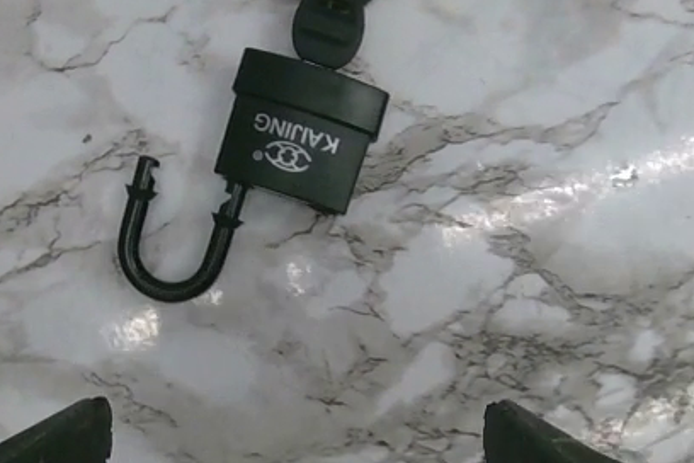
width of the padlock at 303,128: 0.05 m
the padlock at 303,128 range from camera: 0.24 m
